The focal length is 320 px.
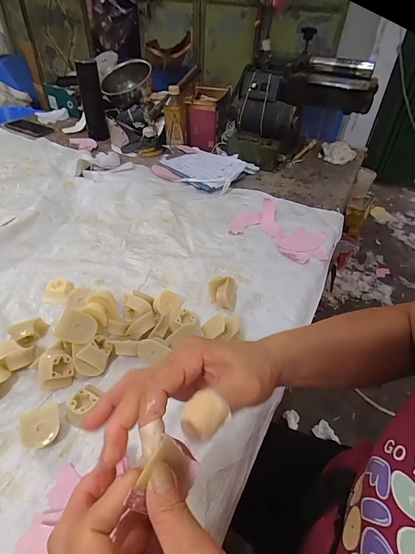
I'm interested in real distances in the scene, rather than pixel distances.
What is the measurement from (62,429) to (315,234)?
1.878ft

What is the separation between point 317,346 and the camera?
28.6cm

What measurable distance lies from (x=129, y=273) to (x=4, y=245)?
245 mm

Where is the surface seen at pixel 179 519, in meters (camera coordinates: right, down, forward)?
(-0.015, 0.134, 0.175)

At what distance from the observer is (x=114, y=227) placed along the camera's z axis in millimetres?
679

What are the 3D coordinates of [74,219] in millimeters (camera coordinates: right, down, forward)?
(-291, -125, 691)

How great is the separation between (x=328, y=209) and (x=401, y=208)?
71.90 inches

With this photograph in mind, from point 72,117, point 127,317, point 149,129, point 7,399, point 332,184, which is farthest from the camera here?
point 72,117

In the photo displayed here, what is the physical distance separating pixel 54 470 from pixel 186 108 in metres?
0.87

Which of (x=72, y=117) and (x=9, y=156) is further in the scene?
(x=72, y=117)

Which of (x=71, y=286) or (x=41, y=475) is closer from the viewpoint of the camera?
(x=41, y=475)

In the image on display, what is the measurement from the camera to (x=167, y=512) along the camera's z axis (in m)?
0.18

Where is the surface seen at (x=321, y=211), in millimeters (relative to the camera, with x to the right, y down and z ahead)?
(275, -159, 761)

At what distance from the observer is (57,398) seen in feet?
1.33

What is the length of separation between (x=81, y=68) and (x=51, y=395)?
88.8 cm

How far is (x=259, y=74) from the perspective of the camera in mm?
835

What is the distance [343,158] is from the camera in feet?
3.22

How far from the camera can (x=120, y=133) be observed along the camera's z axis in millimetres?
996

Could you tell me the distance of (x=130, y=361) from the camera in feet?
1.45

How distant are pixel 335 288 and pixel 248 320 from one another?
119.1 centimetres

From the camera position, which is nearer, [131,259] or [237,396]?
[237,396]

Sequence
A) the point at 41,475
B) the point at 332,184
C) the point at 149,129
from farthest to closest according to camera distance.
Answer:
the point at 149,129 > the point at 332,184 > the point at 41,475

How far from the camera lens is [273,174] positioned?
89.6 cm
